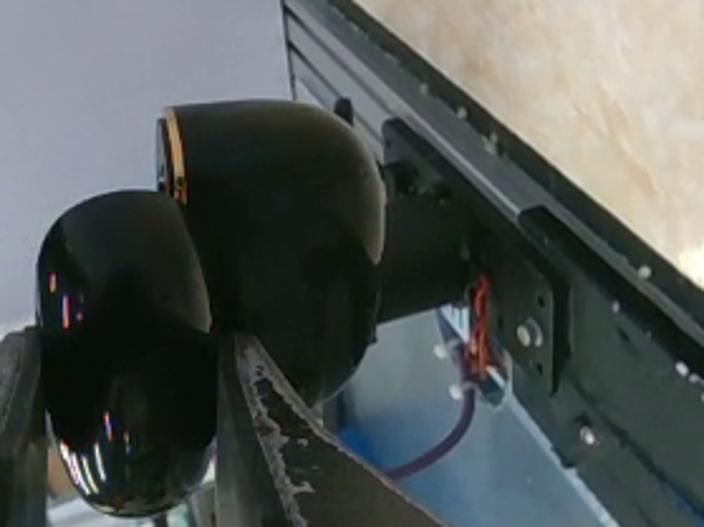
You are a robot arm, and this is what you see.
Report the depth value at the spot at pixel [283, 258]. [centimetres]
14.4 centimetres from the camera.
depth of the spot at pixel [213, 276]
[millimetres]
It's roughly 140 millimetres from the lens.
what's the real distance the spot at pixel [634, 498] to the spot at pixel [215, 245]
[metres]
approx 0.413 metres
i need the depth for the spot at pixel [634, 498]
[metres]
It's about 0.513 metres away.
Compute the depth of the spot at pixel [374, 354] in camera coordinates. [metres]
The camera is 0.892 metres from the spot at pixel [374, 354].
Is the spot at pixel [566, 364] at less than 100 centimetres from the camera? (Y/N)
Y
